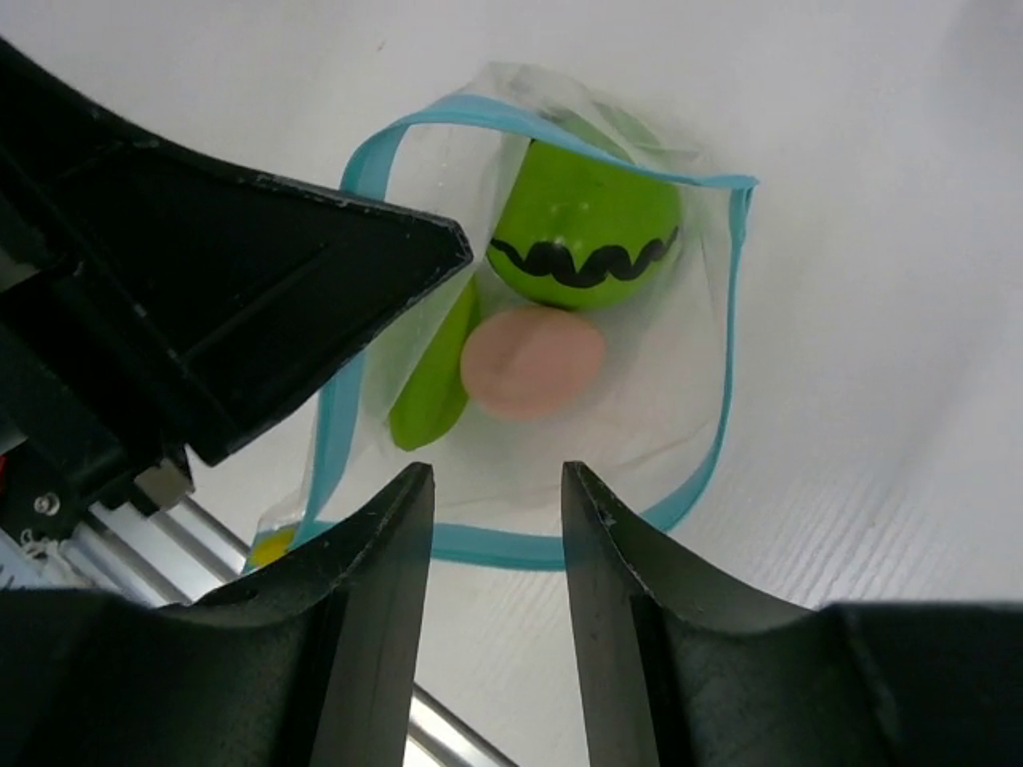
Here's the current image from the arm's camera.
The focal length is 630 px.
**Question:** I'd like the distance from the camera to the light blue zip strip. Report lengths in centimetres. Leave out the unit.
**Answer:** 17.5

**Question:** From where this photo was taken, how far away is the peach toy egg in centimetres? Leave out the unit.
**Answer:** 25.0

**Question:** Estimate the peach toy egg's real width, not how big it looks in the image. Report lengths in centimetres. Leave out the unit.
**Answer:** 5.4

